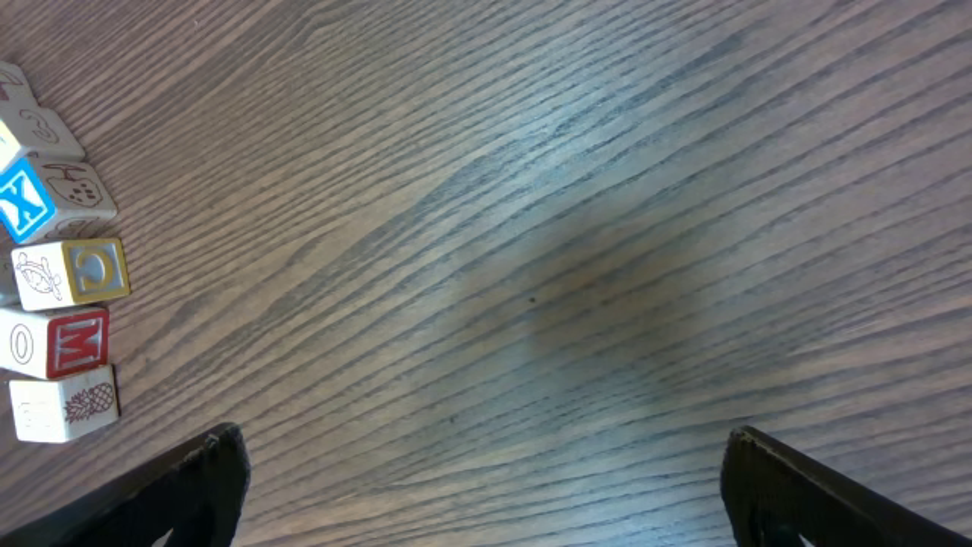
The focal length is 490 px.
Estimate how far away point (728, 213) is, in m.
0.187
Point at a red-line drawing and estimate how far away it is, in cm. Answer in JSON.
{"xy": [93, 400], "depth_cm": 24.7}
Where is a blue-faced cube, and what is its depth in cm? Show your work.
Pixel: (55, 199)
Edges: (52, 160), (61, 238)
Apparent size = √((61 - 52)² + (238 - 160)²) = 79 px
Actual size ≈ 3.7 cm
Distance from the camera = focal length · actual size / apparent size = 490 · 3.7 / 79 = 22.9 cm
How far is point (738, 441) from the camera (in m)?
0.090
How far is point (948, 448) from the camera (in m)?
0.180
